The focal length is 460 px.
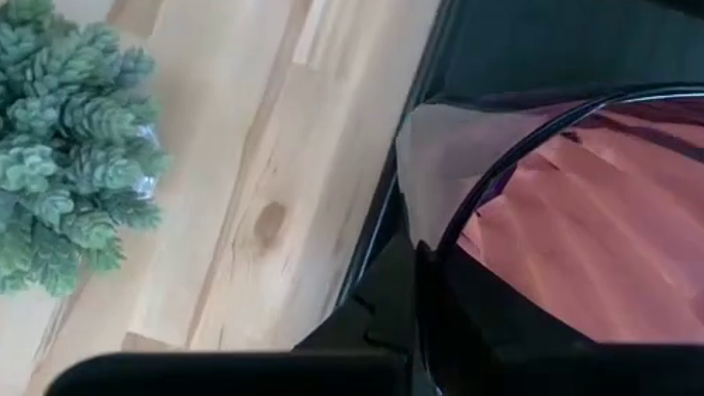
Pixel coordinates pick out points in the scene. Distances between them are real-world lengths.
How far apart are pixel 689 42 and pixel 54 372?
494 mm

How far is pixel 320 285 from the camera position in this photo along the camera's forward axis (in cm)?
31.8

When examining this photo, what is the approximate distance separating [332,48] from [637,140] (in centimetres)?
22.2

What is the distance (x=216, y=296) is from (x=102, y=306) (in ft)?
0.25

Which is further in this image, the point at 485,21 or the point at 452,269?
the point at 485,21

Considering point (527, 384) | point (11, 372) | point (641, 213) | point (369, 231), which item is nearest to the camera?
point (527, 384)

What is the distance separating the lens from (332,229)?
316 millimetres

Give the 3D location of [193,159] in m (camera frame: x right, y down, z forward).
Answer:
(-0.106, -0.026, 0.313)

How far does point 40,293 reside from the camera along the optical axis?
319mm

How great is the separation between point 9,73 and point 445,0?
0.774 ft

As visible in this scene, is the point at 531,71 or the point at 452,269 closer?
the point at 452,269

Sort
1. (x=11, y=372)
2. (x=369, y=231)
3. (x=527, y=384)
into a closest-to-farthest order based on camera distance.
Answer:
(x=527, y=384) → (x=369, y=231) → (x=11, y=372)

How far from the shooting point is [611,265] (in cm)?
13.3

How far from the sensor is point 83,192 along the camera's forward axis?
223 mm

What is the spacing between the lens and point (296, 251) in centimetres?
31.7

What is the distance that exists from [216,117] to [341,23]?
10.6 centimetres

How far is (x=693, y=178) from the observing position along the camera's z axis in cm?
11.8

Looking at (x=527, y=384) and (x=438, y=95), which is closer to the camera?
(x=527, y=384)

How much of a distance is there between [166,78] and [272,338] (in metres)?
0.19

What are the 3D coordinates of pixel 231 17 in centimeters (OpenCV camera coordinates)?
(-8.1, -12.2, 30.6)

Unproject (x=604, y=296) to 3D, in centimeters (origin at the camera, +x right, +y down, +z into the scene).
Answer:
(7.4, 2.9, 13.1)

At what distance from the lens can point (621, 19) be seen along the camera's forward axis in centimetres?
30.1

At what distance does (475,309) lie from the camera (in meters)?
0.07
